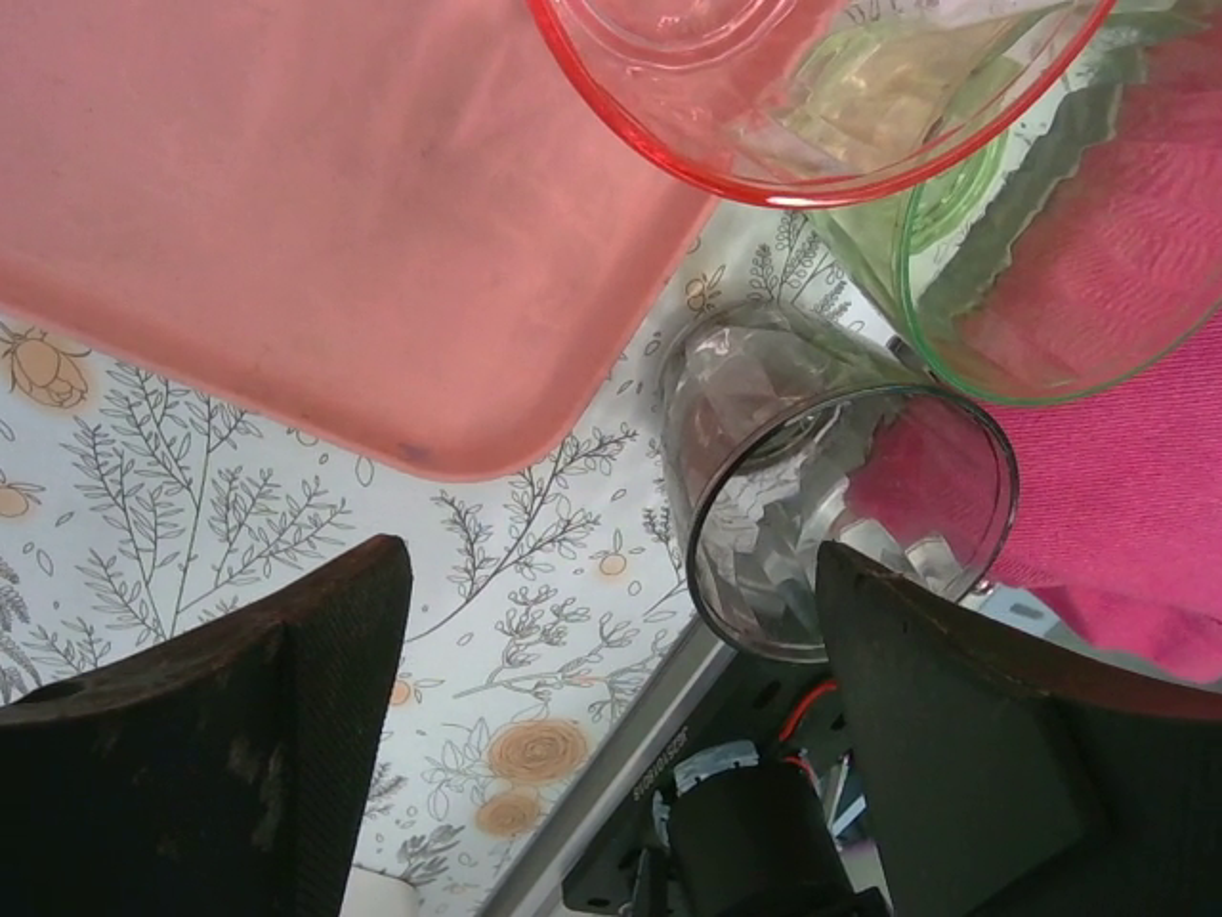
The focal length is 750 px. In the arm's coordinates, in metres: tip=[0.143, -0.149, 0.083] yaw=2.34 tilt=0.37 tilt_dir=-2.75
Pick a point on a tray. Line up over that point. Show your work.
Tray: pixel (287, 211)
Going straight down, the gripper lands at: (579, 412)
Offset right in the picture ≈ -0.067 m
Offset up in the picture ≈ 0.054 m
Picture right, in the arm's axes = (cos(yaw), sin(yaw)) = (cos(2.34), sin(2.34)) = (-0.696, 0.718)
Picture up, in the arm's axes = (-sin(yaw), cos(yaw)) = (-0.718, -0.696)
Move = offset right · picture right + offset up · picture up = -0.067 · (-0.696, 0.718) + 0.054 · (-0.718, -0.696) = (0.008, -0.086) m
Goal = tip + move = (0.143, -0.149) + (0.008, -0.086) = (0.151, -0.235) m
Distance to move = √(0.008² + (-0.086)²) = 0.086 m
Lined up before the move (within 0.02 m)? 0.086 ≥ 0.02, so no
